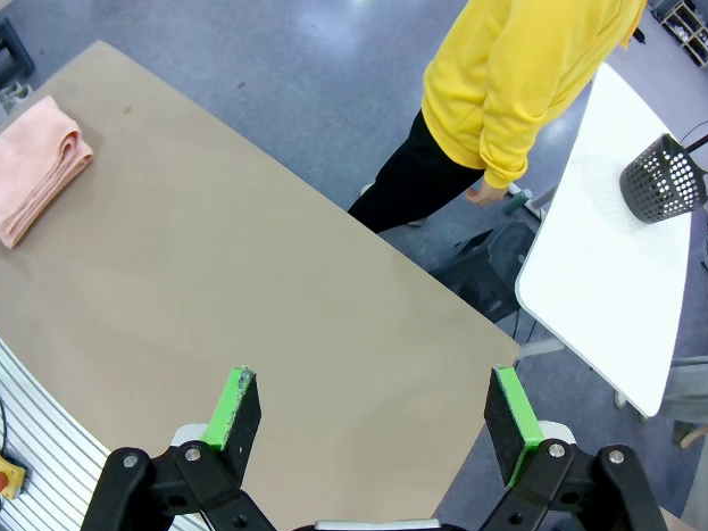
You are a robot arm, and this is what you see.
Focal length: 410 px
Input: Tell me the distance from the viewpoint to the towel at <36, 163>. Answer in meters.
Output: approximately 0.60 m
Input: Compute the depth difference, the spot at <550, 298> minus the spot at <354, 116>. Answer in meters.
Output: approximately -1.07 m
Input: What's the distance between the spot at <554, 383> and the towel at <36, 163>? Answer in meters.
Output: approximately 2.10 m
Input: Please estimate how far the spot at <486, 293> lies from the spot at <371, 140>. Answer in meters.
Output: approximately 0.93 m
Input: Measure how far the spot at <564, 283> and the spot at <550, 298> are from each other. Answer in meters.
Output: approximately 0.06 m
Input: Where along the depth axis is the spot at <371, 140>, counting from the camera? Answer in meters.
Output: approximately 1.91 m
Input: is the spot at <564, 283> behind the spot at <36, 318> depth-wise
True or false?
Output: true
